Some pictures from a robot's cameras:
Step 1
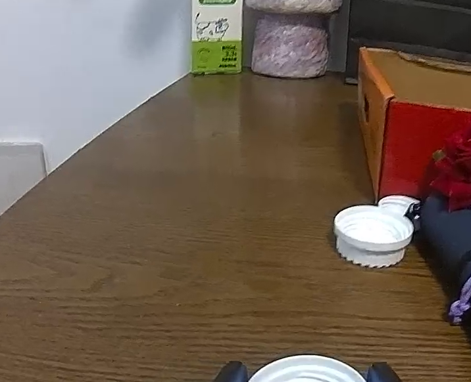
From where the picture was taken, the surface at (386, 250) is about 24 centimeters away.
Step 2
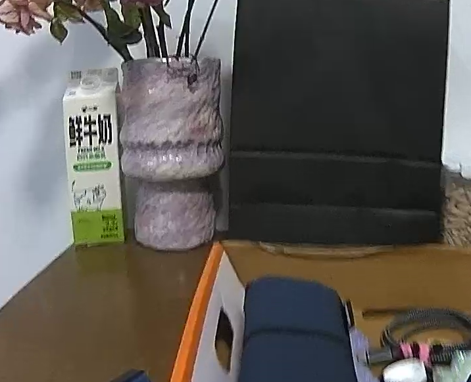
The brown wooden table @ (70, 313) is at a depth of 46 centimeters.
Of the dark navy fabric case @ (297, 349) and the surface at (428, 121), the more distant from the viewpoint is the surface at (428, 121).
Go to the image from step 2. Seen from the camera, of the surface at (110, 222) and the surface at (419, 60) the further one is the surface at (110, 222).
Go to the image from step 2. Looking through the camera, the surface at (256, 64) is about 56 centimeters away.
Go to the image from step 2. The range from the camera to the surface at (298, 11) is 55 centimeters.
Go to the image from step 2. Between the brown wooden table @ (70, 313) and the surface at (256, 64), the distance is 34 centimeters.
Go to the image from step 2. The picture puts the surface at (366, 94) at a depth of 55 centimeters.
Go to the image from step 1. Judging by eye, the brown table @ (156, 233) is 28 centimeters from the camera.
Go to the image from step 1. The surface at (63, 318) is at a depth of 21 centimeters.
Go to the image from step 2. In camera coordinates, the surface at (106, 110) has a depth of 62 centimeters.
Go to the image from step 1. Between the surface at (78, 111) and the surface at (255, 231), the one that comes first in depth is the surface at (255, 231).
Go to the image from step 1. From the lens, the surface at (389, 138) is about 28 centimeters away.
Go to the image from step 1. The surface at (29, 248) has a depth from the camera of 27 centimeters.
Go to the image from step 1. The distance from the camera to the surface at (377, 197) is 30 centimeters.
